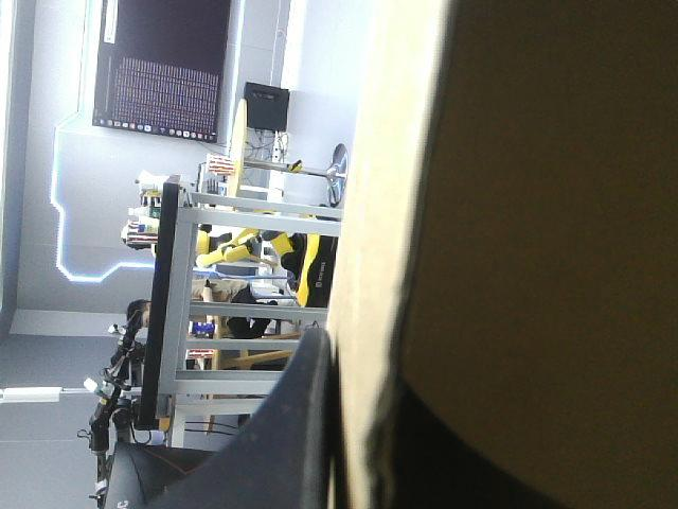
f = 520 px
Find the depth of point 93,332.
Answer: Roughly 6.38 m from the viewpoint.
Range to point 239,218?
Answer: The depth is 1.80 m.
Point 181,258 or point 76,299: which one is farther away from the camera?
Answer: I'd go with point 76,299.
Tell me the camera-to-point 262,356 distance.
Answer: About 3.12 m from the camera.
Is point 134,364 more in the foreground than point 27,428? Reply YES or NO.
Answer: YES
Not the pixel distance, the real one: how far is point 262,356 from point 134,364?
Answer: My estimate is 0.89 m.
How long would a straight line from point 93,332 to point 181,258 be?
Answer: Roughly 5.23 m in a straight line.
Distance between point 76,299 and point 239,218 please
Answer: I get 6.00 m.
